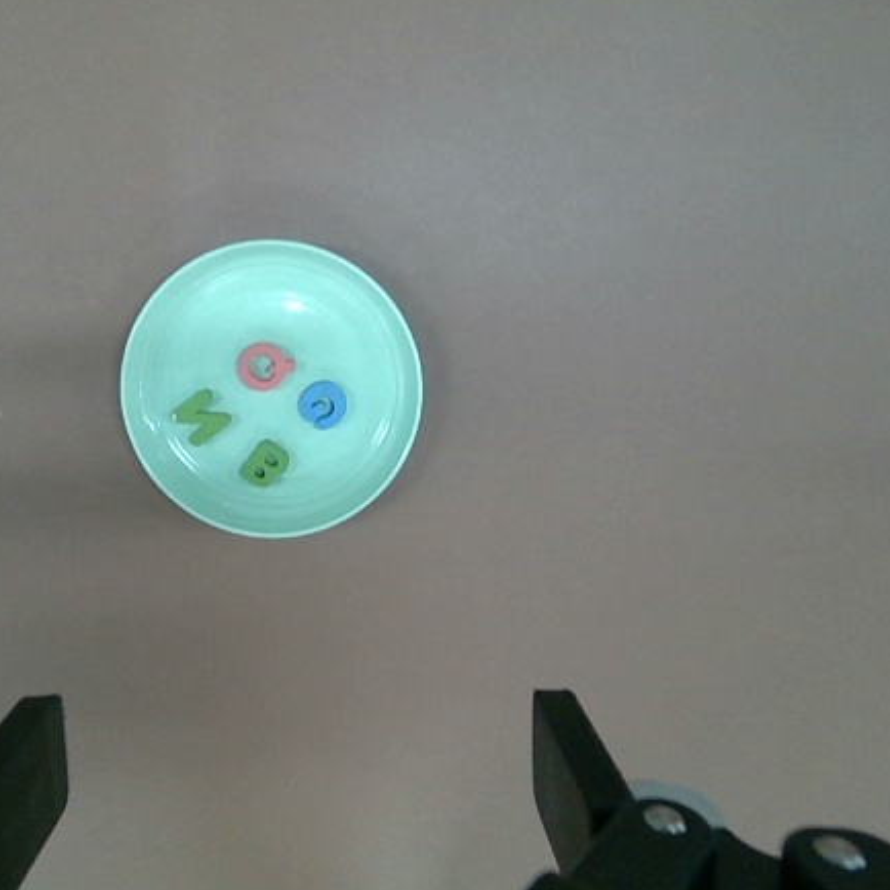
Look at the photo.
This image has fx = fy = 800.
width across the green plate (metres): 0.20
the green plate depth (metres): 0.54
